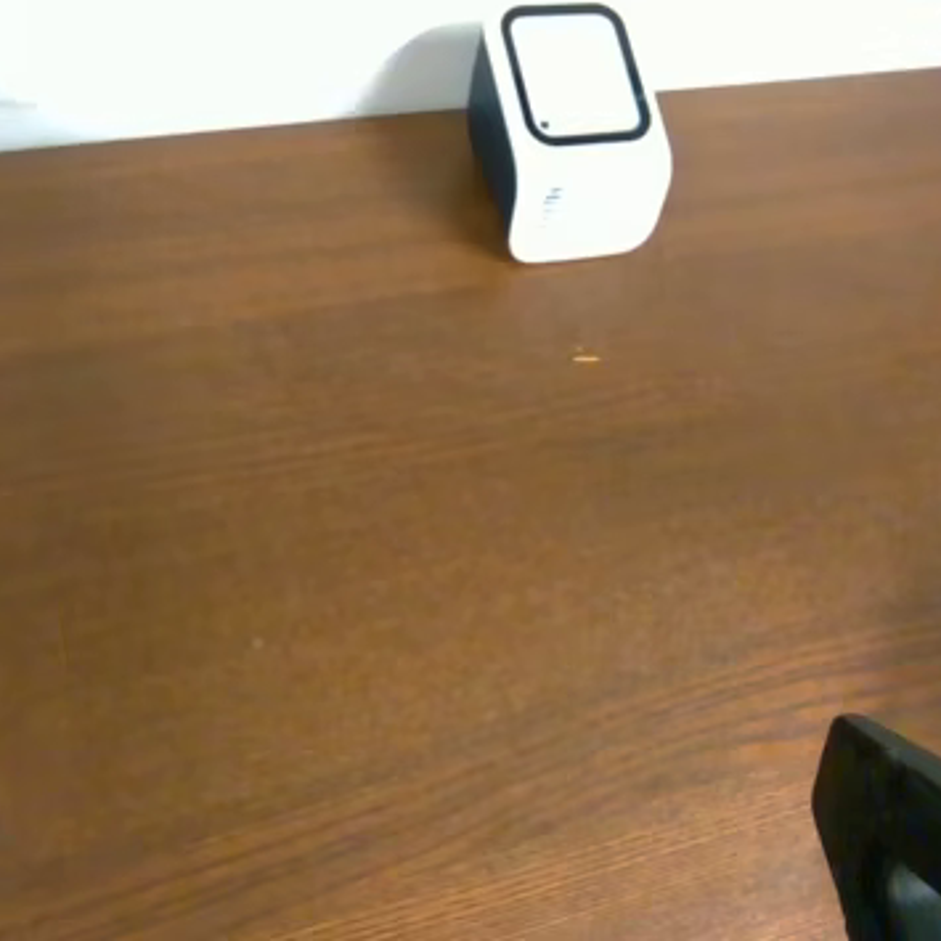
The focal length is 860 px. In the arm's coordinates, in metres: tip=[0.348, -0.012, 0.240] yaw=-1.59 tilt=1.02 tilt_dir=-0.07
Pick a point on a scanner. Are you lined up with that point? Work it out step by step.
Scanner: pixel (573, 133)
Going straight down, the gripper lands at: (330, 933)
Offset right in the image ≈ 0.107 m
Offset up in the image ≈ 0.369 m
Image right, in the arm's axes = (cos(yaw), sin(yaw)) = (cos(-1.59), sin(-1.59)) = (-0.019, -1.000)
Image up, in the arm's axes = (-sin(yaw), cos(yaw)) = (1.000, -0.019)
Move = offset right × image right + offset up × image up = 0.107 × (-0.019, -1.000) + 0.369 × (1.000, -0.019) = (0.367, -0.114) m
Target = tip + move = (0.348, -0.012) + (0.367, -0.114) = (0.715, -0.126) m
Distance to move = √(0.367² + (-0.114)²) = 0.384 m
Lined up (within 0.02 m)? 0.384 ≥ 0.02, so no
